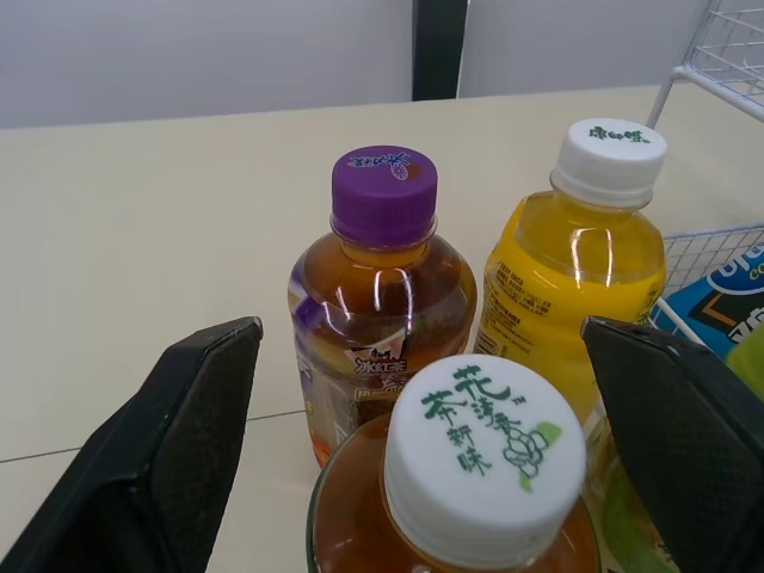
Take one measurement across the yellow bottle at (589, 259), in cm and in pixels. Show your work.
Physical span ≈ 5.4 cm
Edges: (512, 214), (656, 299)
Span in pixels = √((656 − 512)² + (299 − 214)²) = 167 px
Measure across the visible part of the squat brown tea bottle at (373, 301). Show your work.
Physical span ≈ 6.2 cm
Edges: (292, 314), (476, 286)
Span in pixels = √((476 − 292)² + (314 − 286)²) = 186 px
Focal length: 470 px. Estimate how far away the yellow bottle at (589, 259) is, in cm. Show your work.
Distance = focal length × physical span ÷ span in pixels = 470 × 5.4 ÷ 167 = 15.2 cm
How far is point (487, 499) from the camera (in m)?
0.060
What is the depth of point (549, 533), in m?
0.062
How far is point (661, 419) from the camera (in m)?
0.075
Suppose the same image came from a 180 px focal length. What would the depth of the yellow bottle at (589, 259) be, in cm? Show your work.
Distance = focal length × physical span ÷ span in pixels = 180 × 5.4 ÷ 167 = 5.8 cm
